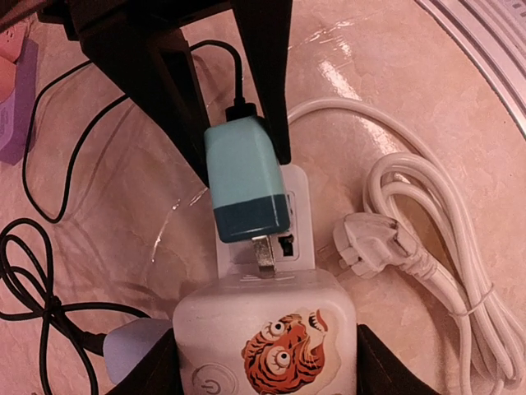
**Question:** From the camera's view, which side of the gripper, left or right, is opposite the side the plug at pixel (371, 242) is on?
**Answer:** left

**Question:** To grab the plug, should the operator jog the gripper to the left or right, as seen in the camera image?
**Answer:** right

